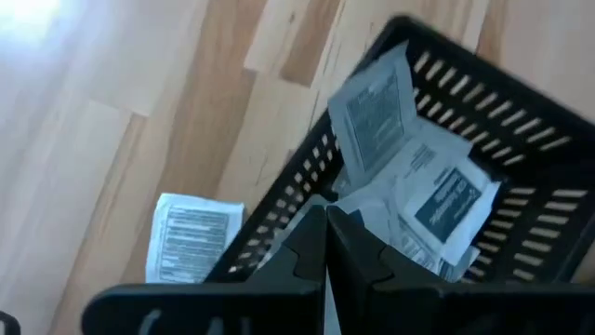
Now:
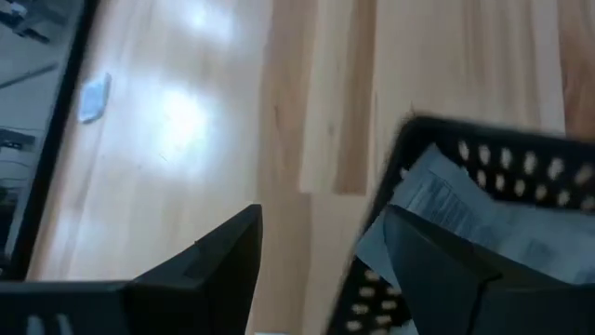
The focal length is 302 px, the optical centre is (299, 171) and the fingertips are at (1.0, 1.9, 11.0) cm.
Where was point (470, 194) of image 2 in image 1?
[405, 98]
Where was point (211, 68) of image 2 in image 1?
out of view
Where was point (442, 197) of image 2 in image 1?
[392, 90]
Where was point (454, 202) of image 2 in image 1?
[396, 97]
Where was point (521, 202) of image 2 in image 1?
[428, 119]
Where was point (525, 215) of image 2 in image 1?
[427, 127]
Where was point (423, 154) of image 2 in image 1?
[395, 48]
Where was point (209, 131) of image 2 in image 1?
out of view
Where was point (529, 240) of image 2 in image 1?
[422, 144]
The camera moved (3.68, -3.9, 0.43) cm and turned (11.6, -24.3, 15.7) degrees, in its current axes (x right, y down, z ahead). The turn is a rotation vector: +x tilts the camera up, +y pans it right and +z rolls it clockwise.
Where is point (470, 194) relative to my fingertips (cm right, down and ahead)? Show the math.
Match in image 1: (405, 98)
Lens distortion: small
Without the rotation = (405, 98) rotated by (-11.6, 24.3, -15.7) degrees = (551, 98)
Disparity in y = 98 - 194 = -96 px
Pixels from centre = 98 - 171 = -73 px
Depth = (focal length * move down - pixels from centre * move ahead) / disparity = (302 * (-3.9) - (-73) * 0.43) / (-96) = (-1177.8 - (-31.39)) / (-96) = -1146.41 / (-96) = 11.9 cm
Right of the camera = (x - centre x) * depth / focal length = (470 - 299) * 11.9 / 302 = 6.7 cm
Down from the camera = (y - centre y) * depth / focal length = (194 - 171) * 11.9 / 302 = 0.9 cm
Offset = (right, down, depth) - fingertips = (6.7, 0.9, 11.9) - (1.0, 1.9, 11.0) = (5.7, -1.0, 0.9) cm
Would closing now pinch that exact spot? no
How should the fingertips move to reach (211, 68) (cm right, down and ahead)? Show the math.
Match in image 1: out of view, so can't triangulate
Depth by eye ≈ 26.8 cm
Right of the camera = (x - centre x) * depth / focal length = (211 - 299) * 26.8 / 302 = -7.8 cm
Down from the camera = (y - centre y) * depth / focal length = (68 - 171) * 26.8 / 302 = -9.1 cm
Offset = (right, down, depth) - fingertips = (-7.8, -9.1, 26.8) - (1.0, 1.9, 11.0) = (-8.8, -11.0, 15.8) cm
Would closing now pinch that exact spot? no
